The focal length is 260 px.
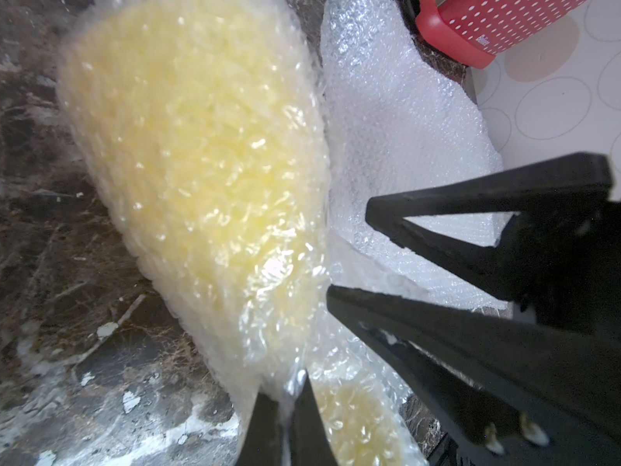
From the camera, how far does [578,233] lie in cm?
10.3

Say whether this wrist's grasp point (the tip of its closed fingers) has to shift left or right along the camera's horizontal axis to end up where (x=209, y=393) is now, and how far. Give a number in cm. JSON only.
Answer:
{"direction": "left", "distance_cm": 5.5}

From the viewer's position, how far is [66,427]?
11.6 centimetres

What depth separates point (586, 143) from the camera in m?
0.53

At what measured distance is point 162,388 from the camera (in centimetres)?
14.5

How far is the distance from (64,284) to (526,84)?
78.6 centimetres

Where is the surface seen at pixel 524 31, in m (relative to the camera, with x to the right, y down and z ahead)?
(0.354, -0.315, 0.476)

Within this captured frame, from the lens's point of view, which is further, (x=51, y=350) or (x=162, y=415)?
(x=162, y=415)

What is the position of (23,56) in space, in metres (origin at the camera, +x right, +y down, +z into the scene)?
(-0.148, -0.086, 0.119)

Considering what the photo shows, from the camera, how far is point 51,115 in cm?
12.4

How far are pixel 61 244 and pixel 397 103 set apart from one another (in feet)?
1.18

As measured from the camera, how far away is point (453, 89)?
43.0cm

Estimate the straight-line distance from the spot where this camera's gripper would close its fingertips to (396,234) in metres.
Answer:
0.08

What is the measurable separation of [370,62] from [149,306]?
318mm

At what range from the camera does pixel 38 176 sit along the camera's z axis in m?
0.12

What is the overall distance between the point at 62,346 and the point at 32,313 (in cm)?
2.0

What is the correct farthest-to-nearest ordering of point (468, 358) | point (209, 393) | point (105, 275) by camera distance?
point (209, 393) > point (105, 275) > point (468, 358)

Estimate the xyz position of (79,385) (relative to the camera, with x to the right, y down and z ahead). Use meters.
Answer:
(-0.117, 0.072, 0.121)

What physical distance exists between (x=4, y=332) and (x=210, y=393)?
0.11m

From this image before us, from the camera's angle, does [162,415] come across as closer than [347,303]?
No

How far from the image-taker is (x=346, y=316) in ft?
0.34

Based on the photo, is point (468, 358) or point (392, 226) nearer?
point (468, 358)

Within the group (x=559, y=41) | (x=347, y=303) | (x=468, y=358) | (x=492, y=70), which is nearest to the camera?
(x=468, y=358)

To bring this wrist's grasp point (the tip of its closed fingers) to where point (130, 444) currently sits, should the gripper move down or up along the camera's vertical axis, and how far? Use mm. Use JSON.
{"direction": "down", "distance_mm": 58}

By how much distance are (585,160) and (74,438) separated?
24.3 cm

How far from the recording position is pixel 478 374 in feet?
0.23

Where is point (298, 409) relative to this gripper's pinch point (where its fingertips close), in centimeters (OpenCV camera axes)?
(0.7, -0.4, -2.2)
